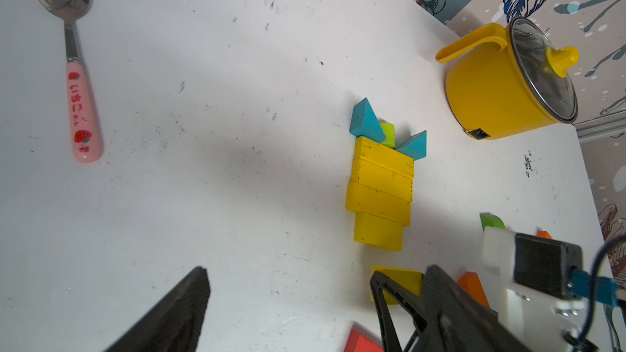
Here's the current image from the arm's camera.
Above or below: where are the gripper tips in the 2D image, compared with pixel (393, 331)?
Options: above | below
above
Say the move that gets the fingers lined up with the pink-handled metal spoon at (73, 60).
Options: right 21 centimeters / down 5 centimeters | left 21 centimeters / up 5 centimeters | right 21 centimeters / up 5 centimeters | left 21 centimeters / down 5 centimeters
left 21 centimeters / up 5 centimeters
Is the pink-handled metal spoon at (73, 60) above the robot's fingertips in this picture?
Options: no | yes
yes
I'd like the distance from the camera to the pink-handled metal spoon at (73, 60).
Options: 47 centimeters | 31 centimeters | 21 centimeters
21 centimeters
